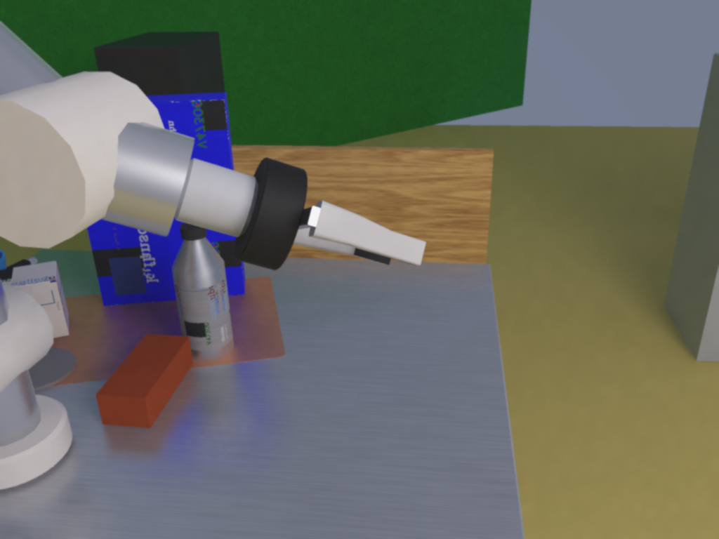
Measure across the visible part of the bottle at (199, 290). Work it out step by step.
True span ≈ 6.1 cm
Edges: (175, 294), (227, 287)
Span in the image = sqrt((227 - 175)^2 + (294 - 287)^2) = 52 px
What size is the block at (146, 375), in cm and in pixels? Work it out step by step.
True span ≈ 12.8 cm
Edges: (114, 425), (173, 335)
Span in the image = sqrt((173 - 114)^2 + (425 - 335)^2) = 108 px
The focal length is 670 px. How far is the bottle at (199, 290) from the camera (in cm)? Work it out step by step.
Distance = focal length * true span / span in the image = 670 * 6.1 / 52 = 78.6 cm
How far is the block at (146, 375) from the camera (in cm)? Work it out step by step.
Distance = focal length * true span / span in the image = 670 * 12.8 / 108 = 79.4 cm
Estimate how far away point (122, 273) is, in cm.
95.0
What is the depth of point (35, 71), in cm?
40.7
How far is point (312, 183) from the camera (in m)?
1.283
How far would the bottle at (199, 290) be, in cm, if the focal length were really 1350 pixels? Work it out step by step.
Distance = focal length * true span / span in the image = 1350 * 6.1 / 52 = 158.4 cm
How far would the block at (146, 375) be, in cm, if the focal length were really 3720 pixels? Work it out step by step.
Distance = focal length * true span / span in the image = 3720 * 12.8 / 108 = 440.9 cm
